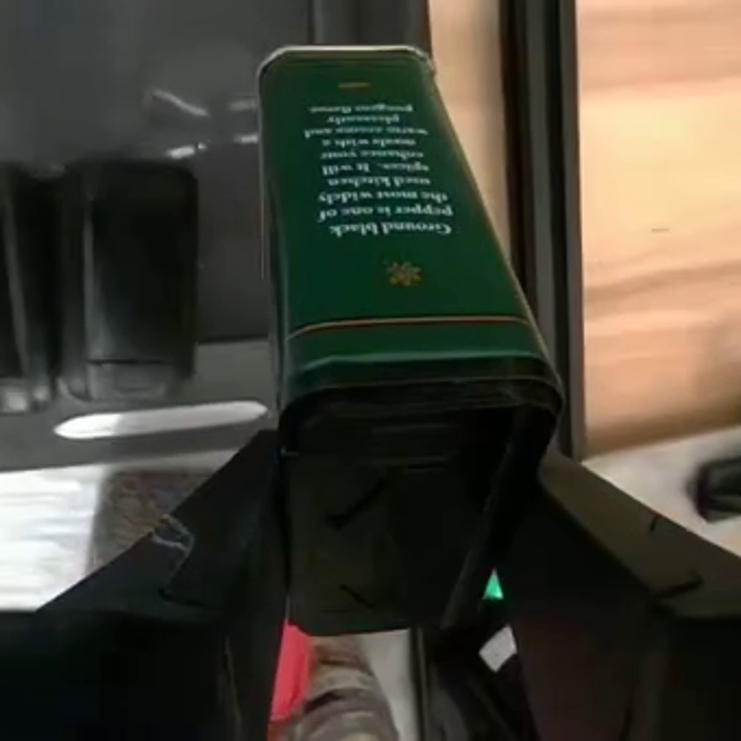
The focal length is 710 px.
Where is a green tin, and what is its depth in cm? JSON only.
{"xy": [417, 378], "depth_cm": 7.7}
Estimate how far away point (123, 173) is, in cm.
16.7
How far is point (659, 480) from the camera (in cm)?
29.8
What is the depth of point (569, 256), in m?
0.271
